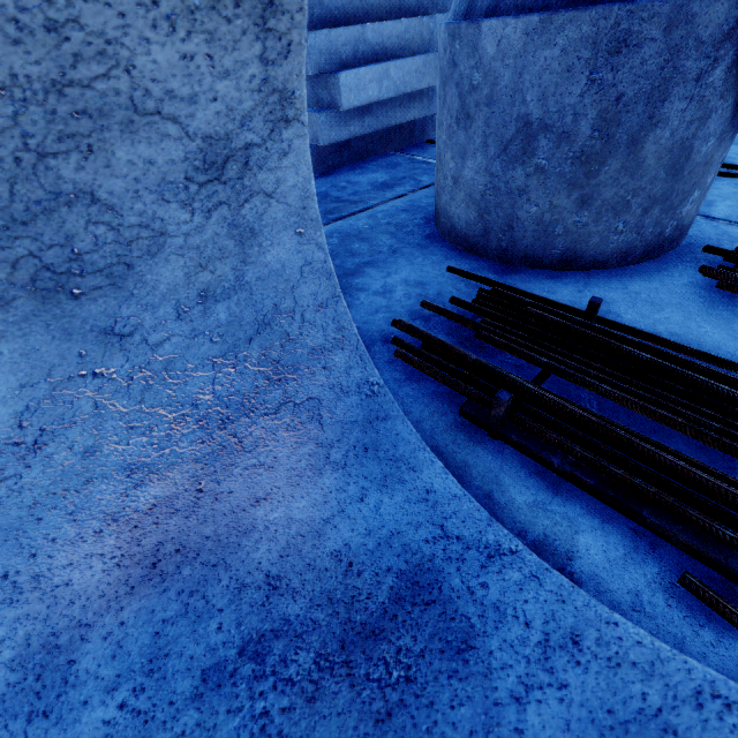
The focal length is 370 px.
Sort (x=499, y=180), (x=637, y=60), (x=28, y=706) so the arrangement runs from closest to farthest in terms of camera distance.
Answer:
1. (x=28, y=706)
2. (x=637, y=60)
3. (x=499, y=180)

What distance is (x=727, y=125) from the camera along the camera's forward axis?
1792 millimetres

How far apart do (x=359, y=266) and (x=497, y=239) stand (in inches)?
35.3

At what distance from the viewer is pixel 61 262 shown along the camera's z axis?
756mm

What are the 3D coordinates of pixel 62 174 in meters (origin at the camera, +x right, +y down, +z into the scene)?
(-0.56, -0.35, 0.67)

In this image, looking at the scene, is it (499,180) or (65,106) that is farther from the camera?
(499,180)

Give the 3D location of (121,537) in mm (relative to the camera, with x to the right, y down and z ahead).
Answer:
(-621, 424, 926)

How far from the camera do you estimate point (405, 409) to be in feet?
5.09

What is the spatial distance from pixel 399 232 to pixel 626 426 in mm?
2069

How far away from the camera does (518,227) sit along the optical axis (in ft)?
7.09

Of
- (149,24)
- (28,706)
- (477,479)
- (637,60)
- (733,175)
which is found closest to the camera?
(149,24)

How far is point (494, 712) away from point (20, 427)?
46.5 inches

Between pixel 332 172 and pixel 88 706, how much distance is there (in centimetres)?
452

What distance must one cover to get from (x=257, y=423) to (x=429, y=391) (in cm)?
80

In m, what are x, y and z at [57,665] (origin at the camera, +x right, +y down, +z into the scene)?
(-0.70, 0.67, 0.83)

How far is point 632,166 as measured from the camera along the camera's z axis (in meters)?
1.81

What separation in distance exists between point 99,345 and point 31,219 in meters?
0.29

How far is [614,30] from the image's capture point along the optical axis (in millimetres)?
1504

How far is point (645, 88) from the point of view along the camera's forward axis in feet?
5.26

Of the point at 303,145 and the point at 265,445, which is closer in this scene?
the point at 303,145

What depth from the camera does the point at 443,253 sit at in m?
2.53

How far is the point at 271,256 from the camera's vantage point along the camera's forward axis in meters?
1.02

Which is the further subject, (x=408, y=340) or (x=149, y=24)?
(x=408, y=340)
